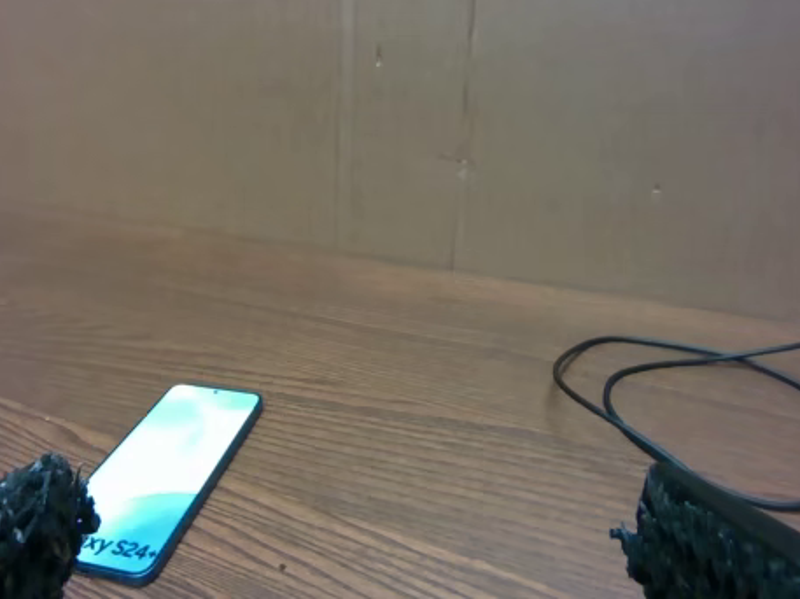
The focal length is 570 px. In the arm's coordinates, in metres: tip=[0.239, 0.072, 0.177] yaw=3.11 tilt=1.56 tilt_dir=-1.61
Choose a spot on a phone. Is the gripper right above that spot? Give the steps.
Phone: pixel (151, 484)
Where the gripper would land: below the picture
Offset right in the picture ≈ -0.130 m
Offset up in the picture ≈ 0.187 m
Picture right, in the arm's axes = (cos(yaw), sin(yaw)) = (cos(3.11), sin(3.11)) = (-1.000, 0.032)
Picture up, in the arm's axes = (-sin(yaw), cos(yaw)) = (-0.032, -1.000)
Move = offset right * picture right + offset up * picture up = -0.130 * (-1.000, 0.032) + 0.187 * (-0.032, -1.000) = (0.124, -0.191) m
Goal = tip + move = (0.239, 0.072) + (0.124, -0.191) = (0.363, -0.119) m
Distance to move = sqrt(0.124^2 + (-0.191)^2) = 0.228 m
Lined up (within 0.02 m)? 0.228 >= 0.02, so no
